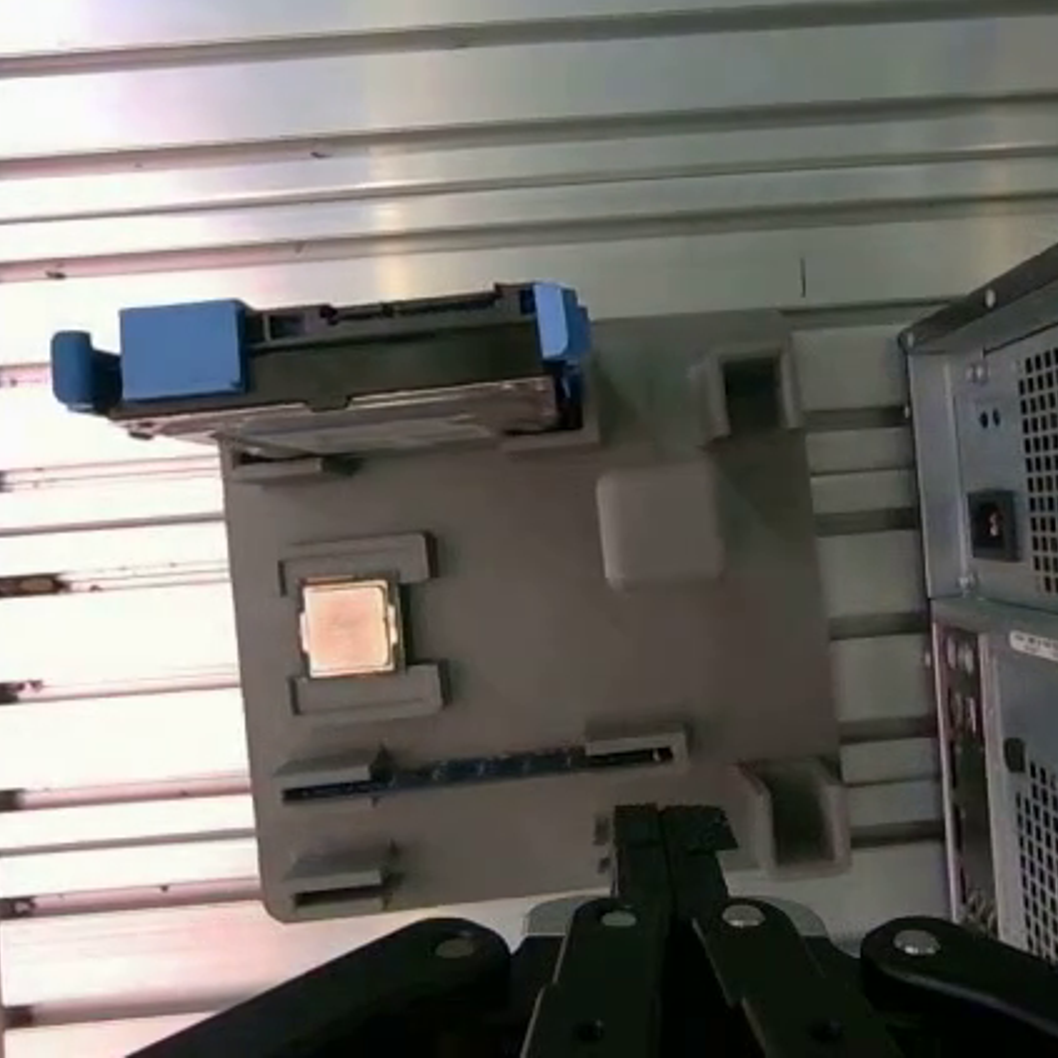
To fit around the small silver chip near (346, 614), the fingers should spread 3 cm.
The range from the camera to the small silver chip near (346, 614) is 35 cm.
